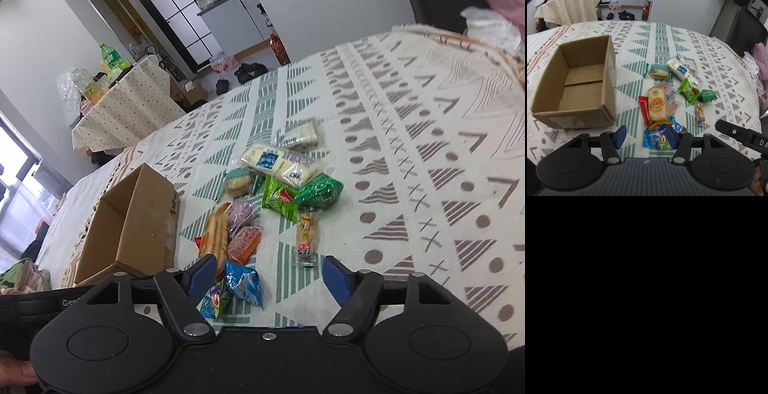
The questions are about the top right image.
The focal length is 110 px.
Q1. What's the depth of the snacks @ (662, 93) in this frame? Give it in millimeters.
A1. I'd say 229 millimeters.

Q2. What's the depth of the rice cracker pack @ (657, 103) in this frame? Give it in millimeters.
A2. I'd say 216 millimeters.

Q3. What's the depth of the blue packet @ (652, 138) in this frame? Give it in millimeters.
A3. I'd say 202 millimeters.

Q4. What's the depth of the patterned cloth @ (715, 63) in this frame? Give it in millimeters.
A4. I'd say 392 millimeters.

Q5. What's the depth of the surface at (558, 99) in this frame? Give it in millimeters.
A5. I'd say 214 millimeters.

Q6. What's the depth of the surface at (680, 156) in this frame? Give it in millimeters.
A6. I'd say 63 millimeters.

